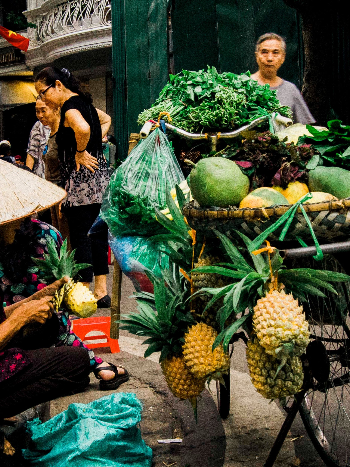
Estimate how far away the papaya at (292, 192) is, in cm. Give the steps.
Edges: (286, 198), (305, 183)
Physical size ≈ 8.8 cm
Size in pixels = √((305 - 286)² + (198 - 183)²) = 24 px
Focal length ≈ 670 px
Depth = focal length × physical size / size in pixels = 670 × 8.8 / 24 = 245.7 cm
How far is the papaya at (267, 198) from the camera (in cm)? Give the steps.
Edges: (239, 203), (287, 199)
Physical size ≈ 16.2 cm
Size in pixels = √((287 - 239)² + (203 - 199)²) = 48 px
Depth = focal length × physical size / size in pixels = 670 × 16.2 / 48 = 226.1 cm
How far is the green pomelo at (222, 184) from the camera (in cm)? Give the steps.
Edges: (188, 182), (249, 181)
Physical size ≈ 21.1 cm
Size in pixels = √((249 - 188)² + (182 - 181)²) = 61 px
Depth = focal length × physical size / size in pixels = 670 × 21.1 / 61 = 231.8 cm
